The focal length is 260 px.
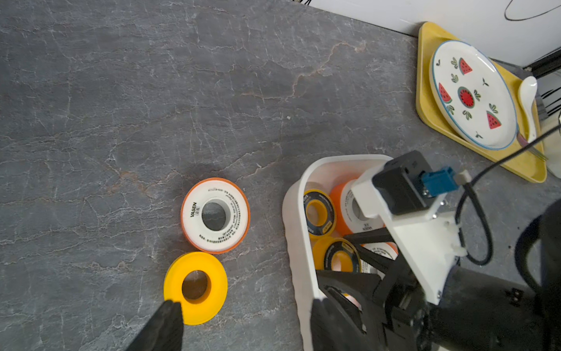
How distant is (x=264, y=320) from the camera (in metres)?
0.283

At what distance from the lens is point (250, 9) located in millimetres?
373

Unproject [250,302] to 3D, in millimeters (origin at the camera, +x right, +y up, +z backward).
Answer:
(-34, -125, -280)

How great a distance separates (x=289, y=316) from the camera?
295 mm

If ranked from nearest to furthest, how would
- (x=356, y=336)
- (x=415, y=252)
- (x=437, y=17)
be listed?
1. (x=356, y=336)
2. (x=415, y=252)
3. (x=437, y=17)

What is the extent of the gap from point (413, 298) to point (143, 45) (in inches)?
13.92

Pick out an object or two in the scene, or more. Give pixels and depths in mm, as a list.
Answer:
- yellow spool (196, 287): 257 mm
- orange spool (215, 214): 284 mm

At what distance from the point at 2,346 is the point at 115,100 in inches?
8.71

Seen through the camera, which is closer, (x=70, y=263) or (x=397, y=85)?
(x=70, y=263)

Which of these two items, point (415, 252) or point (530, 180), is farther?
point (530, 180)

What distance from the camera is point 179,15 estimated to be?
0.320 meters

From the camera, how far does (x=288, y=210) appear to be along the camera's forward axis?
0.290 m

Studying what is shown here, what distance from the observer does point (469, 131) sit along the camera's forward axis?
50.0cm

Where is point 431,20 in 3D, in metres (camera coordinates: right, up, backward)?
(0.283, 0.278, -0.531)

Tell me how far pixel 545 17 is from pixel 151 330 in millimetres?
814

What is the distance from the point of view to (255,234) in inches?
11.81

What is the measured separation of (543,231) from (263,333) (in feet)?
0.770

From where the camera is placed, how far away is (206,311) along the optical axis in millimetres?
236
